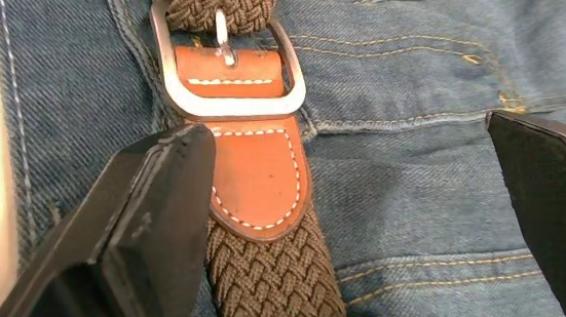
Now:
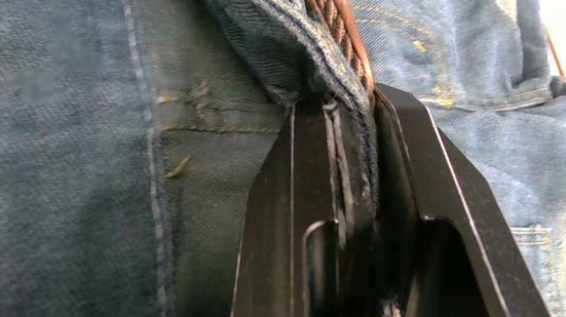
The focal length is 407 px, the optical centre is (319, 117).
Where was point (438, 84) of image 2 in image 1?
[501, 94]
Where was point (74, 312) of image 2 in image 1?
out of view
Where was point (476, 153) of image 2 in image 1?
out of view
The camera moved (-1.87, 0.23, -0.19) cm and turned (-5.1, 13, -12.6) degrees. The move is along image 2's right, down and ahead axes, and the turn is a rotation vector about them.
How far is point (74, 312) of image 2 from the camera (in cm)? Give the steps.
In image 1: out of view, so can't triangulate
Estimated depth ≈ 9.2 cm
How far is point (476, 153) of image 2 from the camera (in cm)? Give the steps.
In image 1: out of view, so can't triangulate
Estimated depth ≈ 24.4 cm
